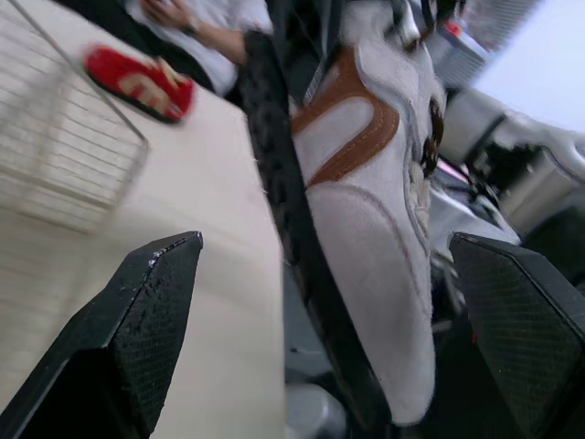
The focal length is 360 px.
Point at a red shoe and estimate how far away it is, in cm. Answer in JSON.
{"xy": [149, 86], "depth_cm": 49.1}
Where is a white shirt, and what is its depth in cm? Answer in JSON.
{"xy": [224, 14], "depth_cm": 99.1}
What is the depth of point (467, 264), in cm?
9.6
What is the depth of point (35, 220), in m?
0.291
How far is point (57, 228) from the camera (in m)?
0.298
